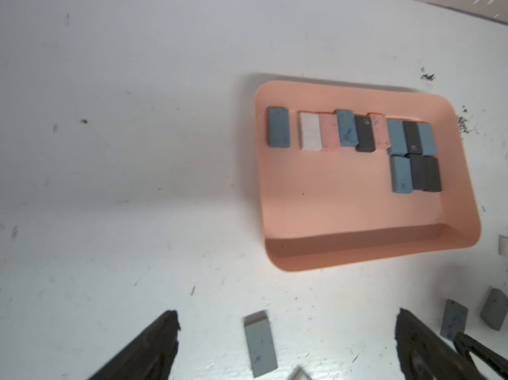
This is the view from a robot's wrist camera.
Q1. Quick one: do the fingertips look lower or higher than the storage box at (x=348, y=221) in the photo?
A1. lower

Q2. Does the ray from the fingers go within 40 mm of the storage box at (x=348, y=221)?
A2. no

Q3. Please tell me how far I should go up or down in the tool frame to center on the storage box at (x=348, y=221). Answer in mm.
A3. down: 62

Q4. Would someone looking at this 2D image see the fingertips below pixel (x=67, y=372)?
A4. no

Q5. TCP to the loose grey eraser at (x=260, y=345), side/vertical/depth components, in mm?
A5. left: 24, then down: 133, then forward: 70

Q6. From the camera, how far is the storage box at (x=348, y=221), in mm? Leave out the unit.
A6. 273

